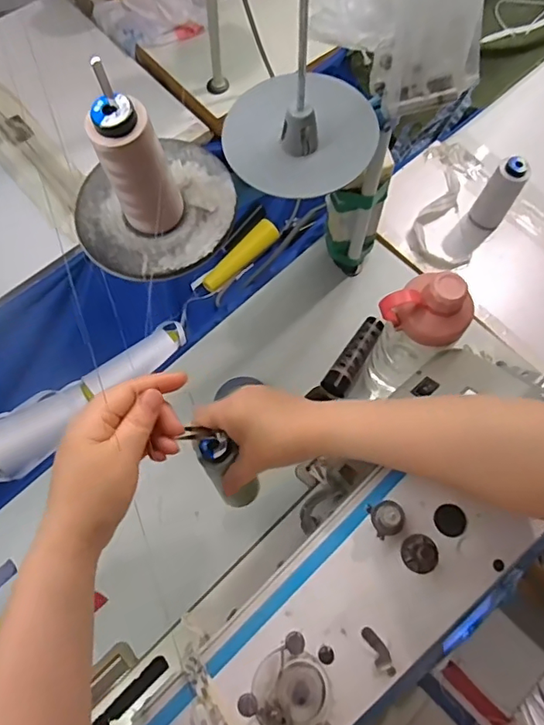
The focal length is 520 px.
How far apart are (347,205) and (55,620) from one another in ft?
1.614

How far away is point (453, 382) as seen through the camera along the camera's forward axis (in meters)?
0.470

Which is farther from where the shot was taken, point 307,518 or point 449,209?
point 449,209

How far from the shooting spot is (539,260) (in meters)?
0.774

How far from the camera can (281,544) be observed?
597 millimetres

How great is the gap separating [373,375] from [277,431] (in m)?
0.253

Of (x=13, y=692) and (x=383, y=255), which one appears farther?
(x=383, y=255)

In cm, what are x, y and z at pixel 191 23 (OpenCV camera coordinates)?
(-13.7, -57.9, 87.0)

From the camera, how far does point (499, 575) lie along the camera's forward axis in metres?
0.394

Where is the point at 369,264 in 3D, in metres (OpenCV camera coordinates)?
(0.137, -0.139, 0.736)

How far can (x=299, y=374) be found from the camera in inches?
27.69

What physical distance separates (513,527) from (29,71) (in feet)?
3.258

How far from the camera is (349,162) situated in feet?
1.382

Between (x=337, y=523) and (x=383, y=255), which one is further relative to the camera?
(x=383, y=255)

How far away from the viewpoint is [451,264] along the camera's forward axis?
2.435 feet

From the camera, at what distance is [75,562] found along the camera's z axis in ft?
1.036

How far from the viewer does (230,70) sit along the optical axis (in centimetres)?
87.8

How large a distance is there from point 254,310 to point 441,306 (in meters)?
0.291

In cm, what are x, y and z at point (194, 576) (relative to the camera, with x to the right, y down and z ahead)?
(-8.8, 24.2, 59.5)

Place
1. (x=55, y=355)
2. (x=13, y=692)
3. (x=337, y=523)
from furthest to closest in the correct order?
(x=55, y=355), (x=337, y=523), (x=13, y=692)

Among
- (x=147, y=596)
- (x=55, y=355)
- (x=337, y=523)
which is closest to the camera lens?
(x=337, y=523)

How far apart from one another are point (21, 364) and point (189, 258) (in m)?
0.574

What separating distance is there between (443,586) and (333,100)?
39.2cm
